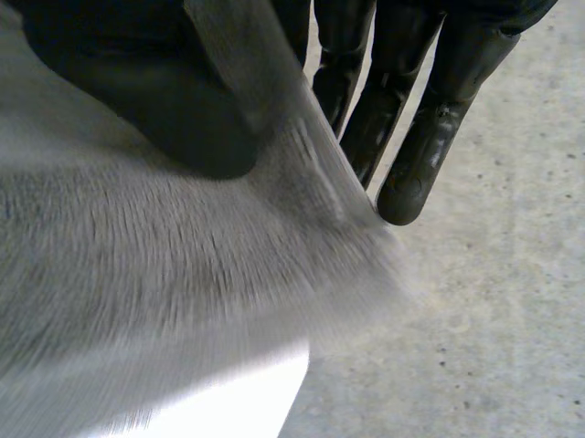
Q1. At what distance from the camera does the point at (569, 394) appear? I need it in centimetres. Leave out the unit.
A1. 49.9

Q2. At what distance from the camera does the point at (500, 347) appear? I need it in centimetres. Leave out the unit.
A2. 51.8

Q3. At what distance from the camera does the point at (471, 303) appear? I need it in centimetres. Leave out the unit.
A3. 52.1

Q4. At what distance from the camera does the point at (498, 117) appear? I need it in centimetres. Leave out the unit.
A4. 47.0

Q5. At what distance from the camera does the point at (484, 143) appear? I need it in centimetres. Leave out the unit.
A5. 48.1

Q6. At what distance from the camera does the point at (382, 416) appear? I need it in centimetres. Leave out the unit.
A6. 59.6

